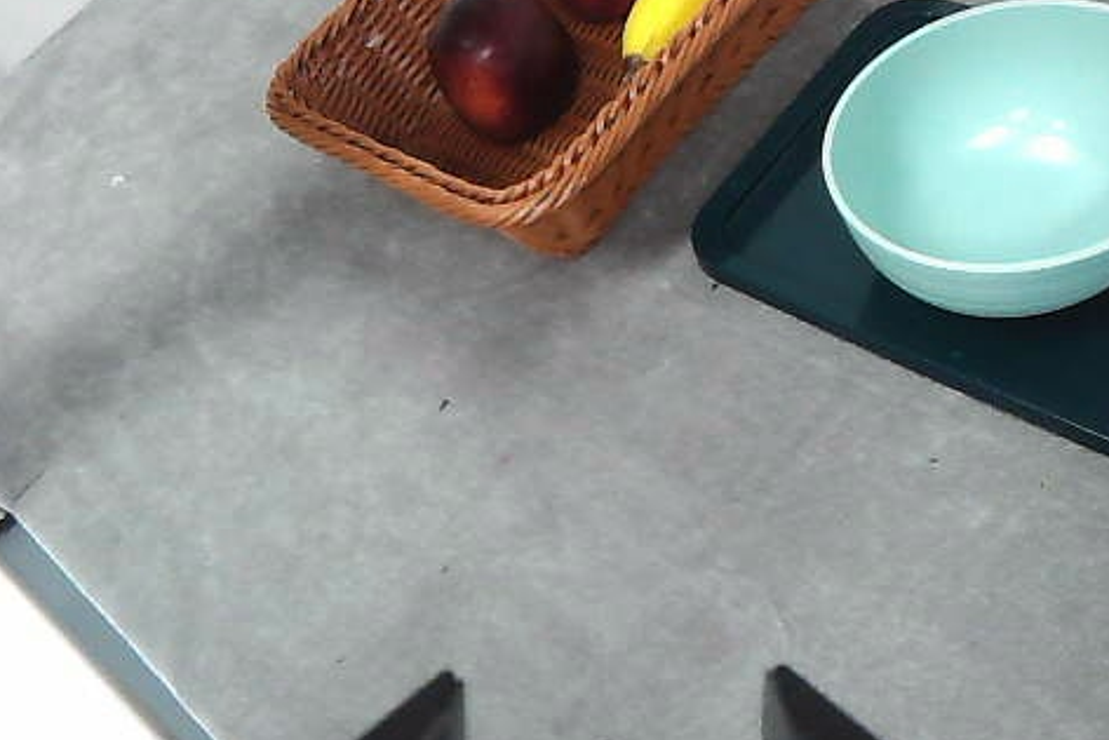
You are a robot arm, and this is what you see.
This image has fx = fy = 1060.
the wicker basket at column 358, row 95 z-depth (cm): 51.8
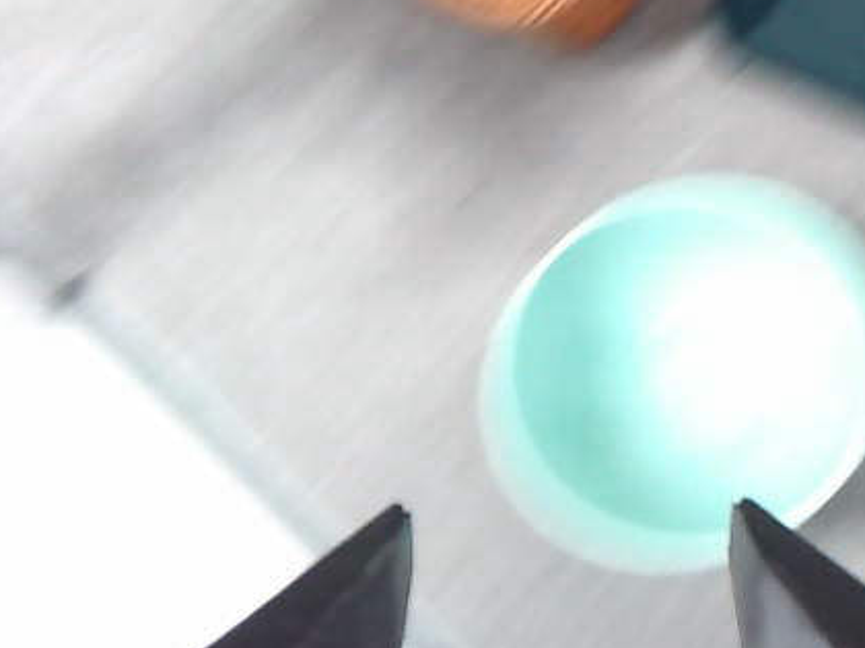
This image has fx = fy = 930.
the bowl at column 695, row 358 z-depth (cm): 33.6
